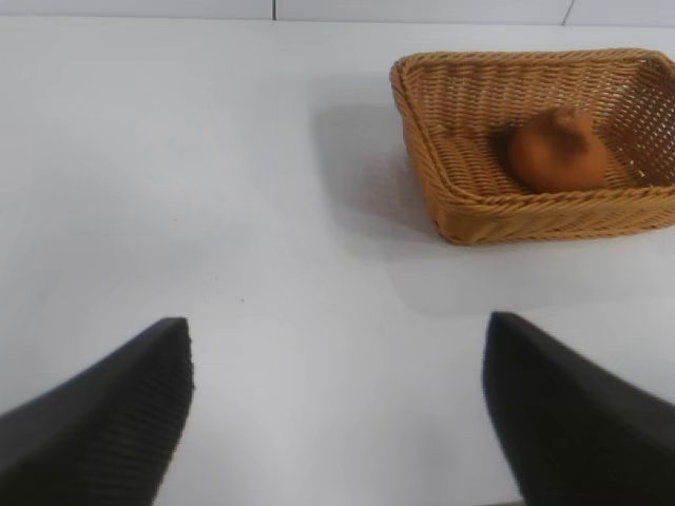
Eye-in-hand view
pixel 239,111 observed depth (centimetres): 55.5
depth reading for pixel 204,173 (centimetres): 49.6
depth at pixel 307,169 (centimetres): 51.4
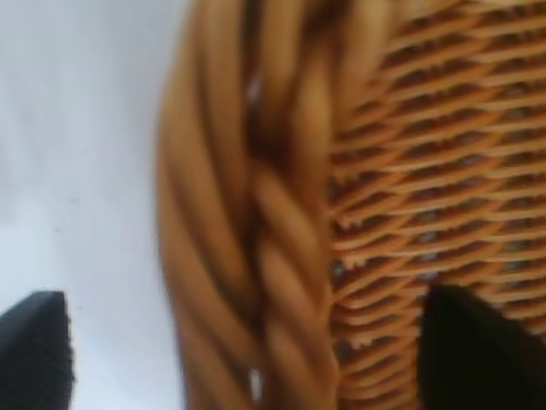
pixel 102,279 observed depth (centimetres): 16.0
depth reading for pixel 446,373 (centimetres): 11.2
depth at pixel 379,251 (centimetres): 15.8
